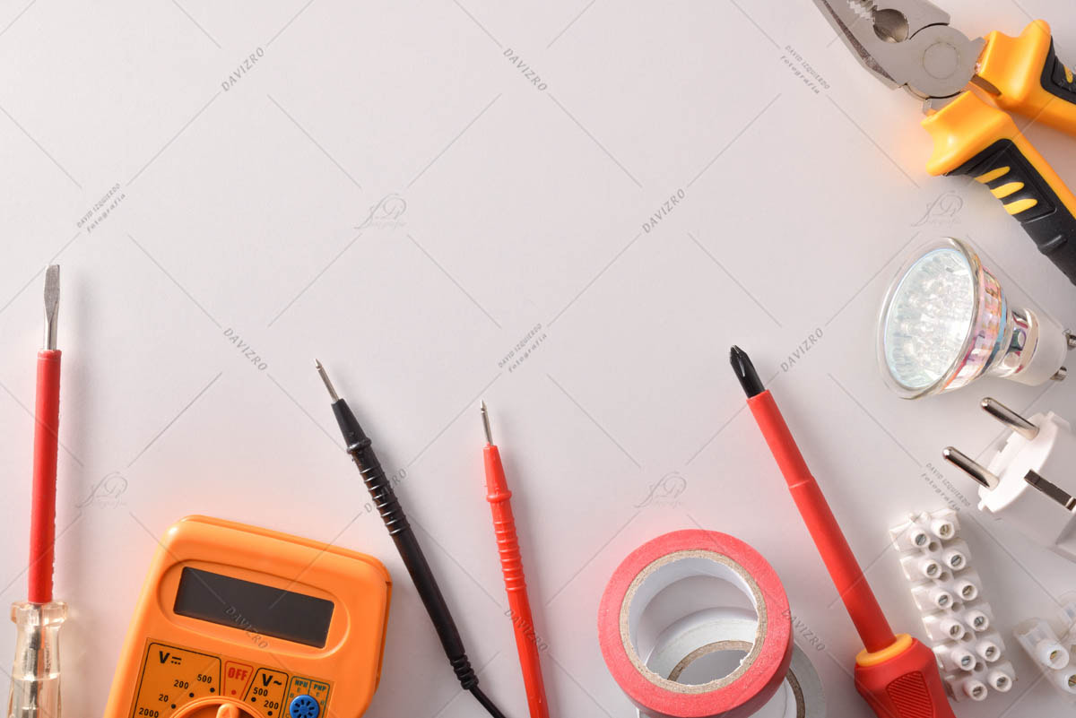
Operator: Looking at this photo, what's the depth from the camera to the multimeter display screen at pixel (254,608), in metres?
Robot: 0.356 metres
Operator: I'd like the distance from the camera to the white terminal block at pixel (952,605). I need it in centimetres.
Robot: 36.2 centimetres
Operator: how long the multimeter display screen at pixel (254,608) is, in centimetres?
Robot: 4.8 centimetres
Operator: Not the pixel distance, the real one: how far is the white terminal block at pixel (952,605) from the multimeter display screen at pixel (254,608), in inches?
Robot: 8.6 inches
